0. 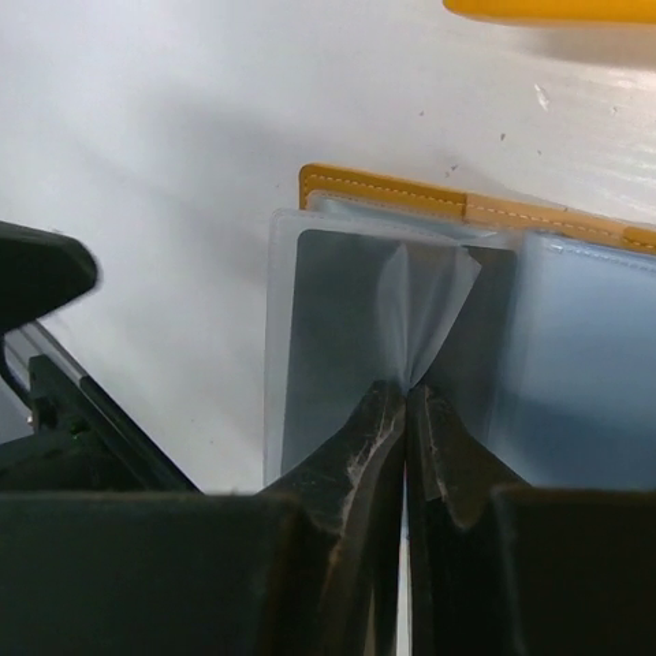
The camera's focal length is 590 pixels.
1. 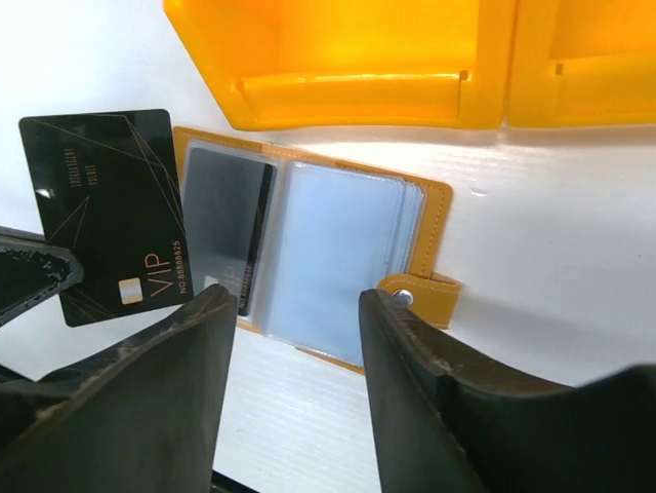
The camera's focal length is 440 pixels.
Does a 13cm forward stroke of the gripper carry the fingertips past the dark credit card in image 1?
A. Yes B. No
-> A
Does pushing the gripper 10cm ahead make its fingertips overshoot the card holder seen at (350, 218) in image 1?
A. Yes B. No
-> A
